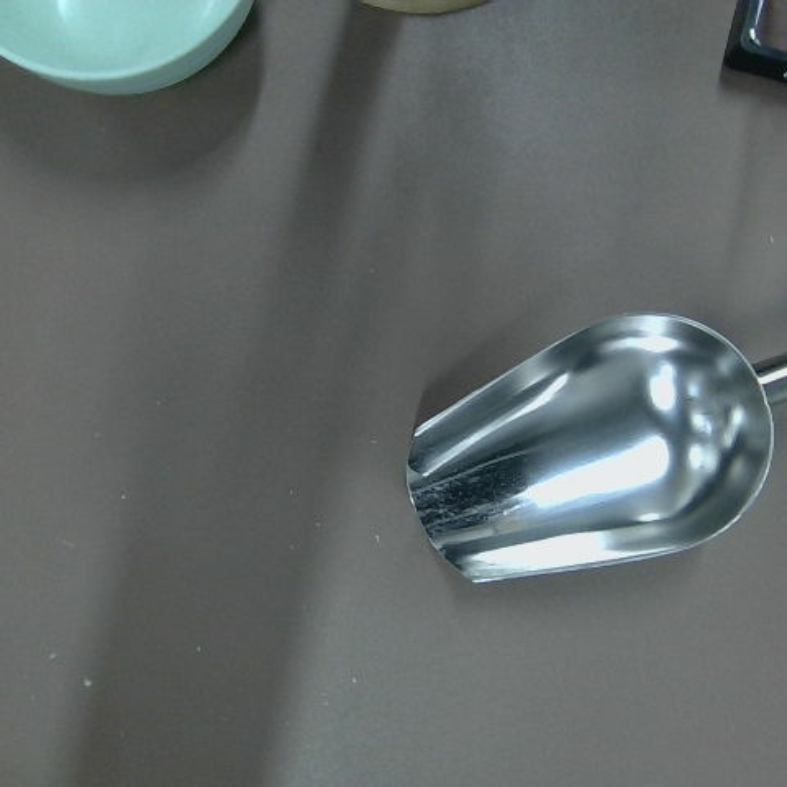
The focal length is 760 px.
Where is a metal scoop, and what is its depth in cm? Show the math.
Location: (620, 446)
Endpoints: (651, 315), (684, 547)
Apparent size = sqrt((684 - 651)^2 + (547 - 315)^2) = 234 px
Physical size ≈ 9.8 cm
Depth = focal length * physical size / apparent size = 760 * 9.8 / 234 = 31.8 cm
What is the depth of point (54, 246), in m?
0.34
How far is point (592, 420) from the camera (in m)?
0.32
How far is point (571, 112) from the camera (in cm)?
35.0
